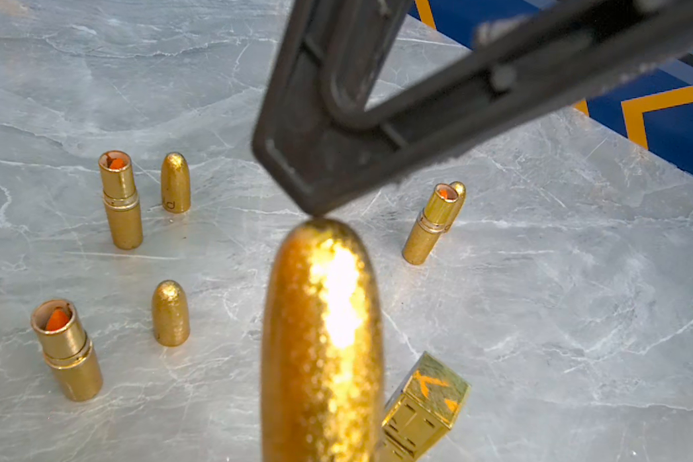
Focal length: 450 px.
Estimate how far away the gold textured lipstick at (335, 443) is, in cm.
6.6
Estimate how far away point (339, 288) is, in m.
0.06
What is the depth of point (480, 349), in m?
0.29
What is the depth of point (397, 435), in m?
0.20
